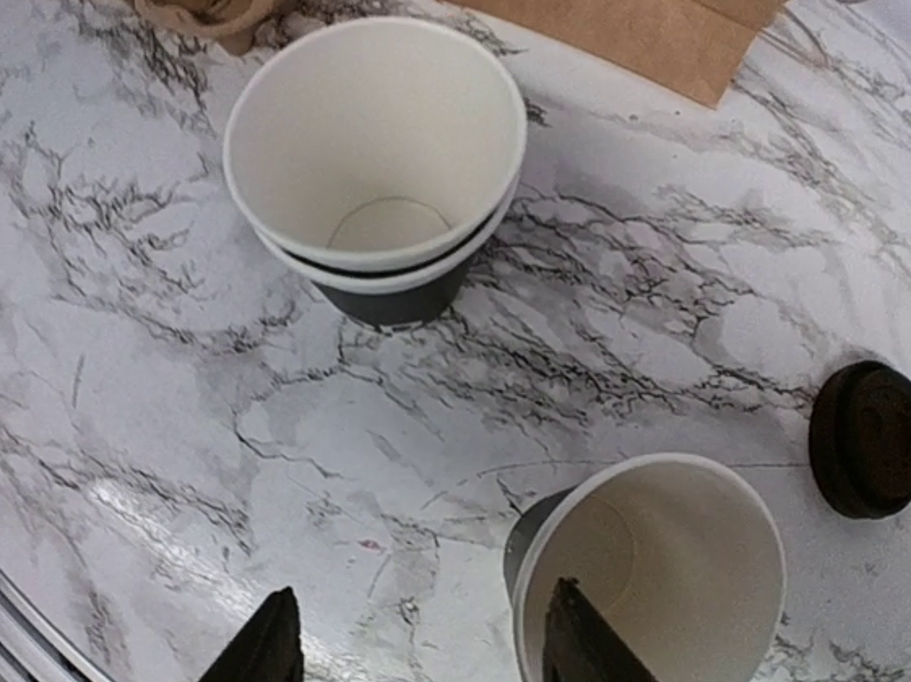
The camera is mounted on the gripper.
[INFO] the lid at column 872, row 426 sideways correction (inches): right by 9.5
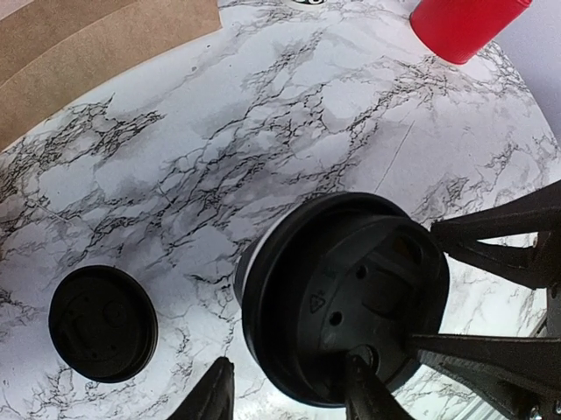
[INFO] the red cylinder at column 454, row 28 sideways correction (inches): right by 8.0
